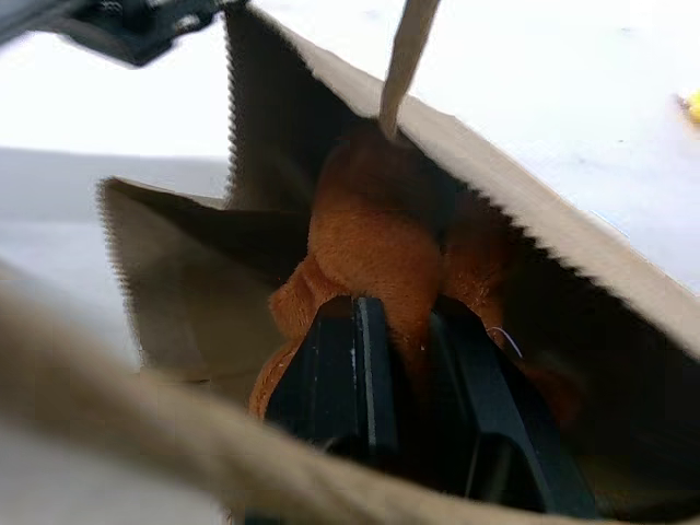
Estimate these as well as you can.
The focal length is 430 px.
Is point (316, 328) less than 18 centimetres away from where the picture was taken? Yep.
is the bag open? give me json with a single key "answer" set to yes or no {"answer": "yes"}
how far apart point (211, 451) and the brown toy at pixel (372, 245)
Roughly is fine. 5 centimetres.
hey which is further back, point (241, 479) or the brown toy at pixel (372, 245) The brown toy at pixel (372, 245).
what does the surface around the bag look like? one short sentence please it's a plain white surface.
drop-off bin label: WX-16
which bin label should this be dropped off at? bin WX-16
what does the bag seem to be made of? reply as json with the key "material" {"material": "paper"}
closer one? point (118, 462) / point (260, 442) Point (260, 442).
